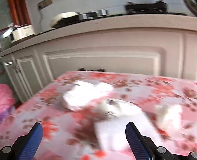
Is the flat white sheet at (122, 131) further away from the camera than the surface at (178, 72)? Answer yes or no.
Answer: no
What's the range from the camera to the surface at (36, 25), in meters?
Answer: 1.346 meters
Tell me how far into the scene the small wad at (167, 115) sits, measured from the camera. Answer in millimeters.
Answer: 191 millimeters
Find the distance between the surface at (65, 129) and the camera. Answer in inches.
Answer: 10.0 inches
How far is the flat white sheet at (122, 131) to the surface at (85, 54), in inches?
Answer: 16.2 inches
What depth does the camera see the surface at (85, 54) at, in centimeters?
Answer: 52.7 centimeters
